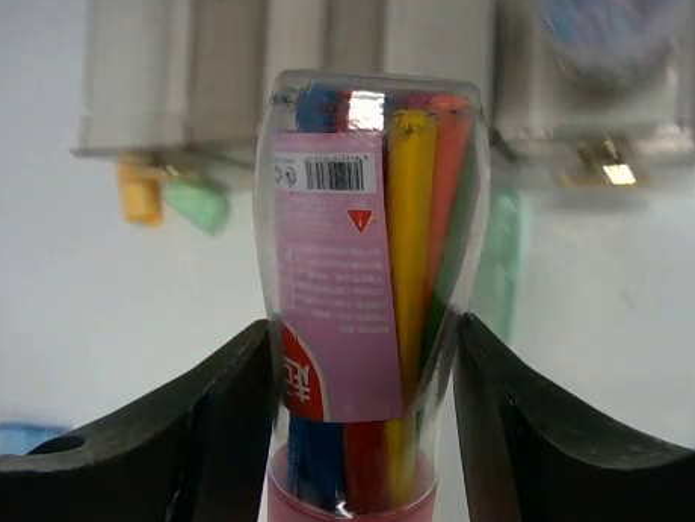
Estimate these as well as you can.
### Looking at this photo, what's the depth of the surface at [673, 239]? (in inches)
10.0 inches

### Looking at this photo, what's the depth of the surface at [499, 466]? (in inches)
3.3 inches

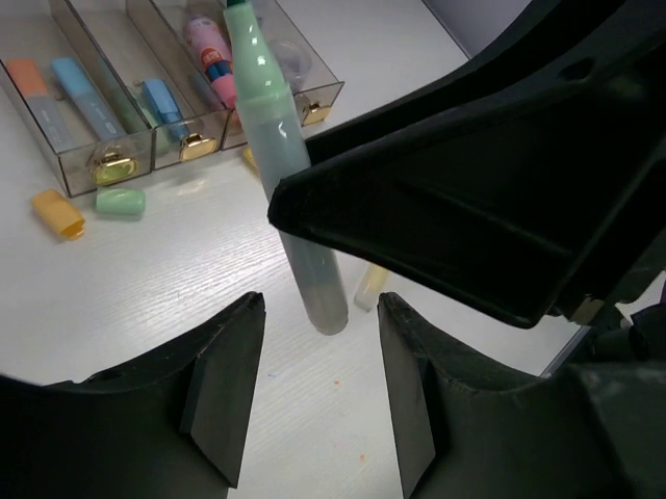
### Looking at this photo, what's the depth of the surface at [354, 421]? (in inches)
14.9 inches

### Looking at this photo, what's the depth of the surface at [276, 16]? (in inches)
20.1 inches

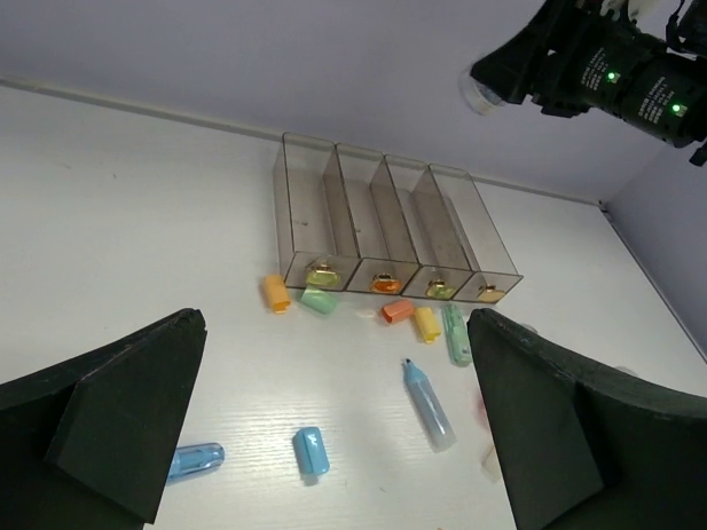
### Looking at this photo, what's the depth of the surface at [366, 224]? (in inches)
25.7 inches

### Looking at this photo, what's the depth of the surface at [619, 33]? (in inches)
13.6 inches

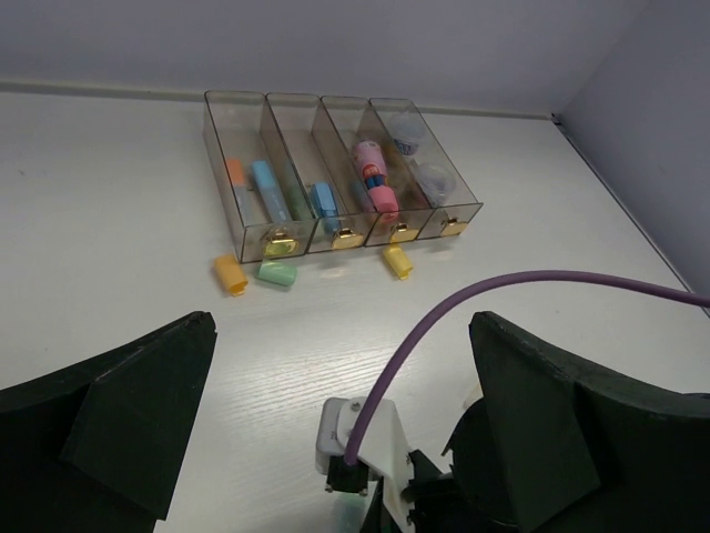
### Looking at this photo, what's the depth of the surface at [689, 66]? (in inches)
29.1 inches

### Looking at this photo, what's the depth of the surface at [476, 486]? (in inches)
7.7 inches

